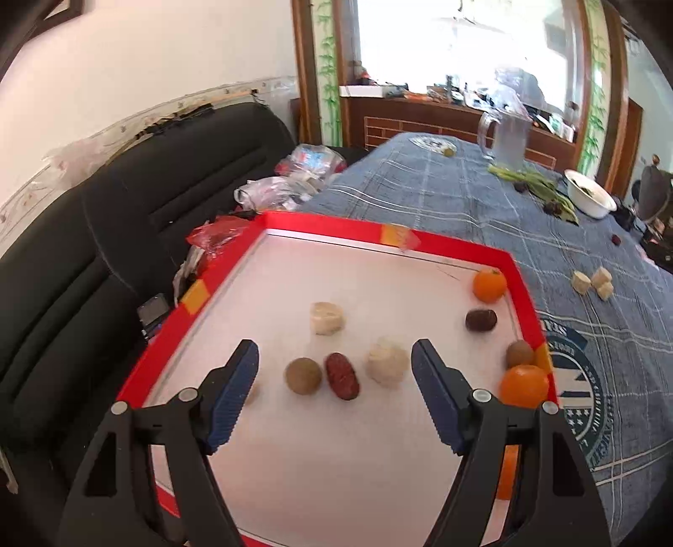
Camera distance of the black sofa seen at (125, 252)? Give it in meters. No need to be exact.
0.57 meters
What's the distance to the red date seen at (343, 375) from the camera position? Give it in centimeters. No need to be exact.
14 centimeters
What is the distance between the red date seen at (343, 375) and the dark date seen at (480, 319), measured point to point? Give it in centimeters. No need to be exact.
11 centimeters
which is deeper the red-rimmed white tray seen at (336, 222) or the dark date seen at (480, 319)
the red-rimmed white tray
